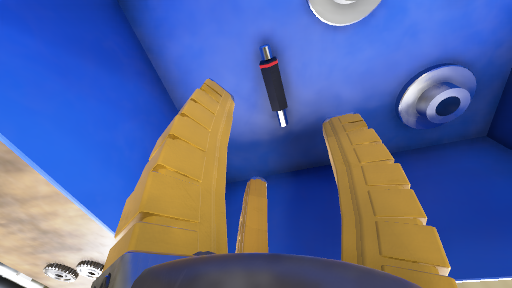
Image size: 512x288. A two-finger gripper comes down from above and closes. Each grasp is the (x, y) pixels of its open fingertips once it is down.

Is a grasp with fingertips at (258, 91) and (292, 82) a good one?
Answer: Yes

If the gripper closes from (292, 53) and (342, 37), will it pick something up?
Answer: No

